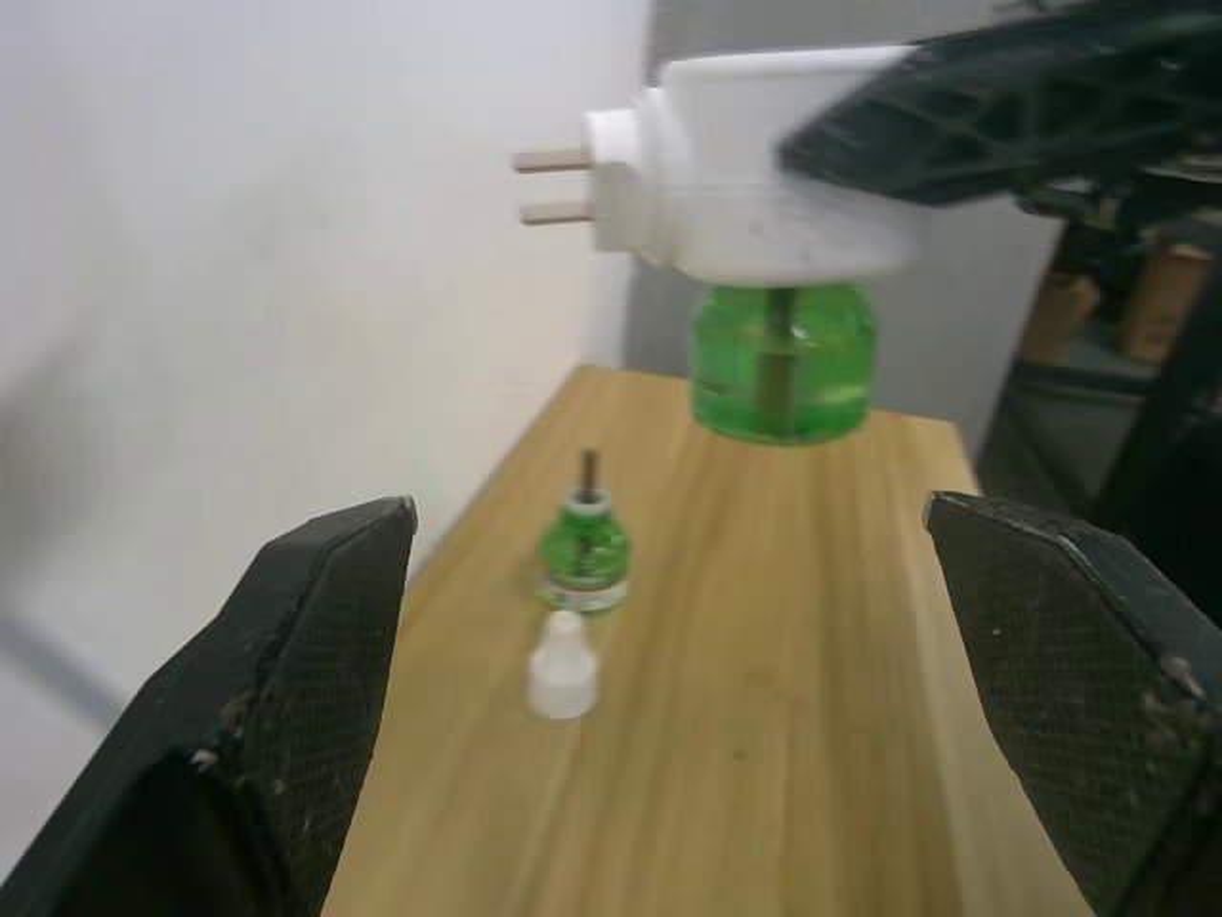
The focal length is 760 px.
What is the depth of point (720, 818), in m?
0.27
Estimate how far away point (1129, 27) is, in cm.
11.2
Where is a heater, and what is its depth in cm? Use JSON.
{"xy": [755, 182], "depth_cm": 13.1}
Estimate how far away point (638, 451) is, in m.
0.49
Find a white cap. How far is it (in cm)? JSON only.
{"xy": [562, 665], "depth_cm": 29.3}
